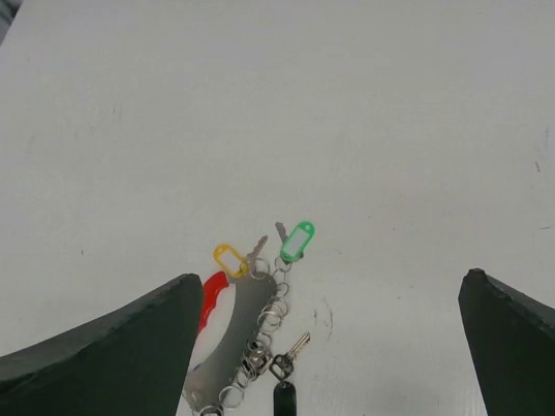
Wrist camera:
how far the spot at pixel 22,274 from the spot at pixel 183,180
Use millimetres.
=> about 229 mm
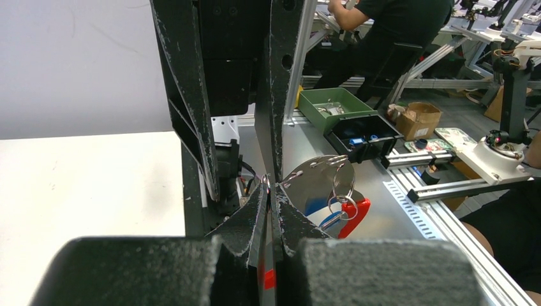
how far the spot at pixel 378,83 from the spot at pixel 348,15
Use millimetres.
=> about 579 mm
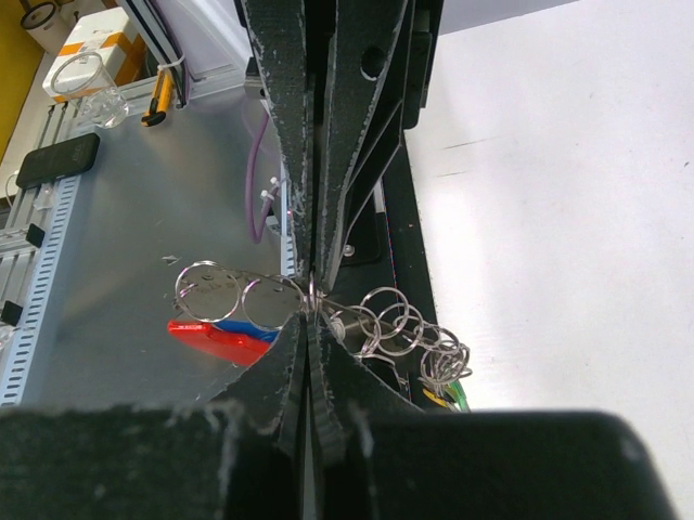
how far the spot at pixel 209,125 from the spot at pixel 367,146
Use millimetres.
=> about 581 mm
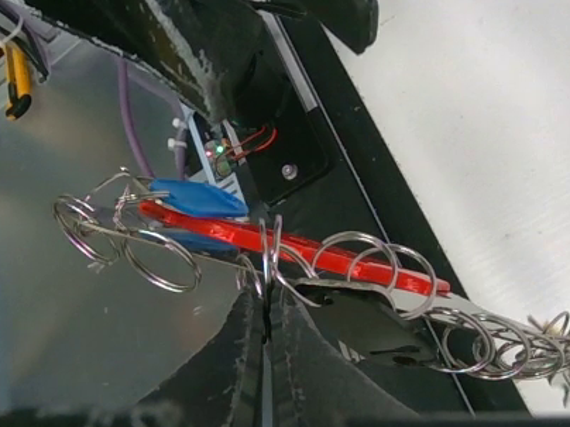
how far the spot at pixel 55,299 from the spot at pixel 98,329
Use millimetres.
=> about 76 mm
